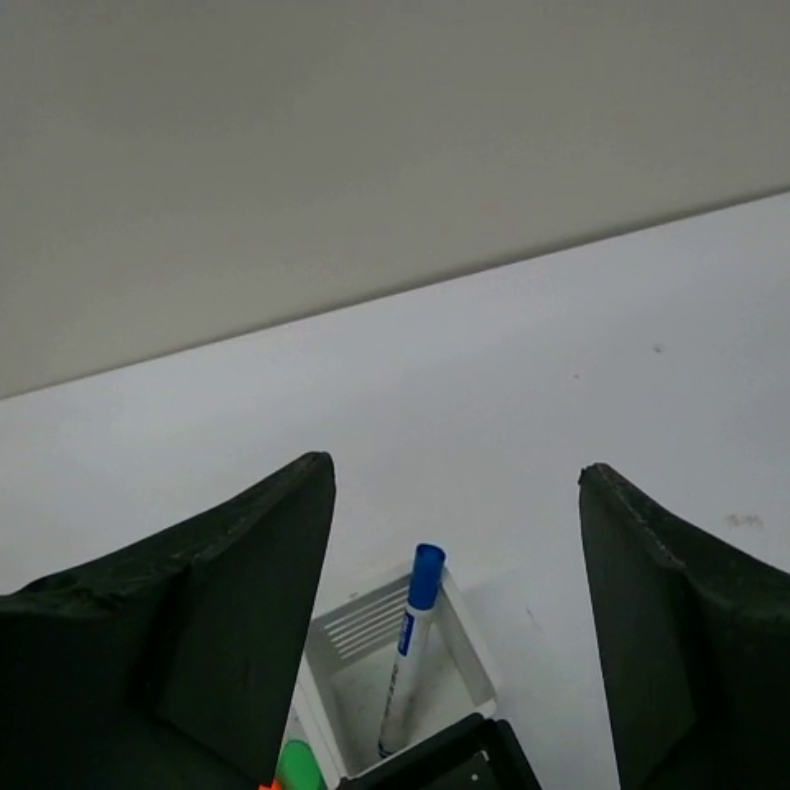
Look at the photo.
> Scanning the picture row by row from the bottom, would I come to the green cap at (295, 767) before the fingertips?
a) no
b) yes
b)
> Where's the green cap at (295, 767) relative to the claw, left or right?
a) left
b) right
a)
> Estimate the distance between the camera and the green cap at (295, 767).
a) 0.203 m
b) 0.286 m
b)
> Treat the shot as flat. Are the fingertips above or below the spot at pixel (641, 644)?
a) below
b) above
b)
